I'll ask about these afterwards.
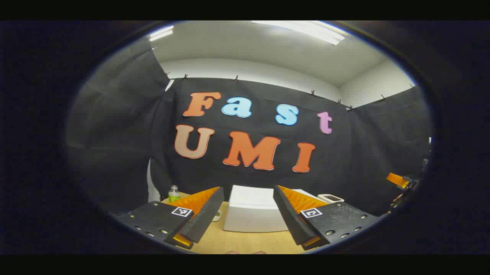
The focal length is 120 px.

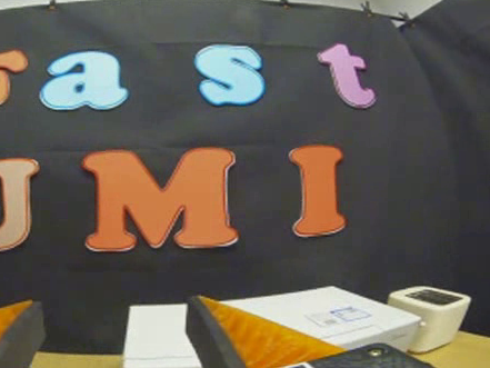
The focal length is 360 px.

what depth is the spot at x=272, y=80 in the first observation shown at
Approximately 1.560m.
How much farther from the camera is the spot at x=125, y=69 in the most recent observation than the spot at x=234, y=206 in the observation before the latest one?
0.516m.
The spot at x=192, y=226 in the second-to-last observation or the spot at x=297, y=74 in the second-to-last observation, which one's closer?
The spot at x=192, y=226 in the second-to-last observation.
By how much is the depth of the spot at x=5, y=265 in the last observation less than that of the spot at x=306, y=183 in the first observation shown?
0.161m.
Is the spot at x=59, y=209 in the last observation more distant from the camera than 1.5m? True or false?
False.
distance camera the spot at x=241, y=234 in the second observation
Approximately 0.909m.
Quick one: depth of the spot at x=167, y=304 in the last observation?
Approximately 0.835m.
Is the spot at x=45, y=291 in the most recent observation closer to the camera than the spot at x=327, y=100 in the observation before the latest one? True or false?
True.
